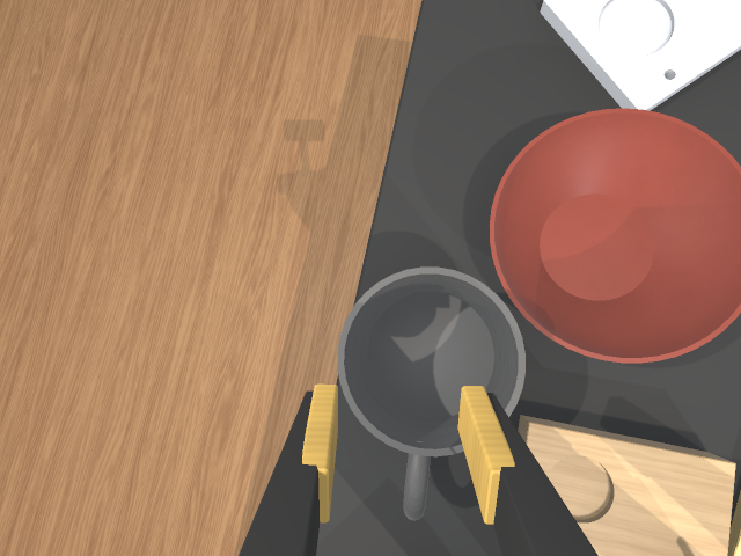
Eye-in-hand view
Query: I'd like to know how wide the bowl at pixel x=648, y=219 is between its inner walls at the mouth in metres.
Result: 0.124 m
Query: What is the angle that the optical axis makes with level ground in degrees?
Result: 79°
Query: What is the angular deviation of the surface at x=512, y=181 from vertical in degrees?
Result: 31°
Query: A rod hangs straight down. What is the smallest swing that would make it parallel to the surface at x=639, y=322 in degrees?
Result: 41°
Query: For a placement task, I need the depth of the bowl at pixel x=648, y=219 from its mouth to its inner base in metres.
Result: 0.039 m
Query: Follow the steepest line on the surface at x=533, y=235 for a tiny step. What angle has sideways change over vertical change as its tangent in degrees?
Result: 45°
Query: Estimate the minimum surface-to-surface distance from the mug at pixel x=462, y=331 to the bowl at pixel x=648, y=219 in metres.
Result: 0.010 m
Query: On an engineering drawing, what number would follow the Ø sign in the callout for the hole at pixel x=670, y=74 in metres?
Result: 0.006 m
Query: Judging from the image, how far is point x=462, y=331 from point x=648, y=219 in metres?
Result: 0.123 m
